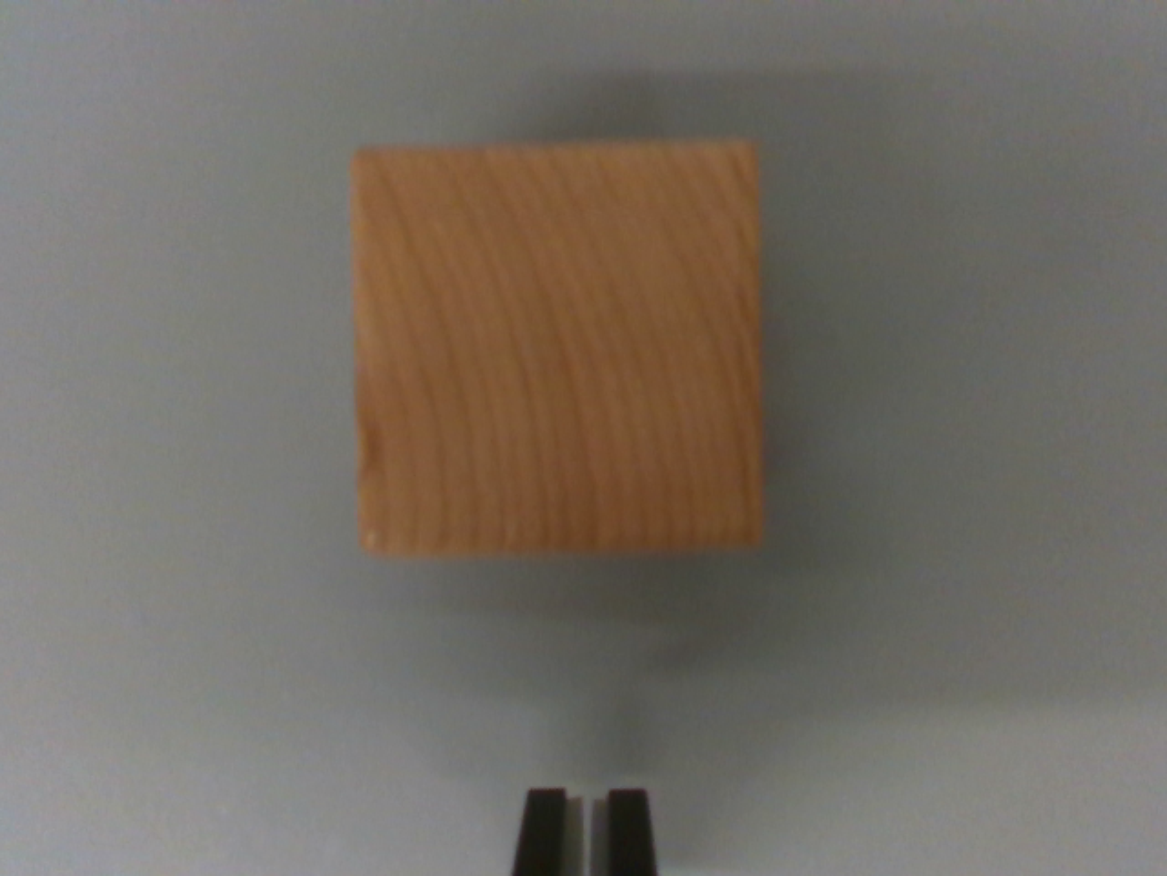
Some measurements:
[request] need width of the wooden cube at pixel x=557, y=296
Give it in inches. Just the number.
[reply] 1.7
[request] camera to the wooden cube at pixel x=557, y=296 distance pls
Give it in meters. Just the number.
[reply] 0.118
